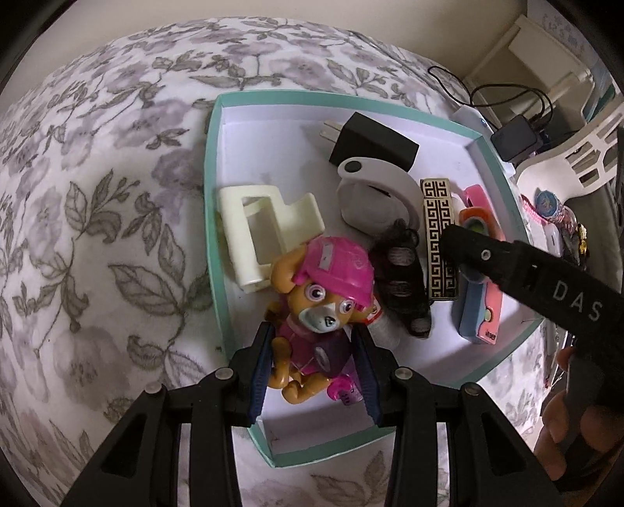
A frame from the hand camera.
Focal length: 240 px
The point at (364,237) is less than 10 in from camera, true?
Yes.
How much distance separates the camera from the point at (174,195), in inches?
The z-distance from the camera to the point at (174,195) is 5.2 in.
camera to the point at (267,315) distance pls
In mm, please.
The z-distance from the camera to the point at (267,315) is 118 mm.
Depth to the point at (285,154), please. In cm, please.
The point at (285,154) appears at a camera distance of 15.4 cm.
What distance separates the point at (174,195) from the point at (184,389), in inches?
The point at (174,195) and the point at (184,389) sit about 4.6 in from each other.
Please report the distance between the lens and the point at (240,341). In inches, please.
Looking through the camera, the point at (240,341) is about 4.8 in away.
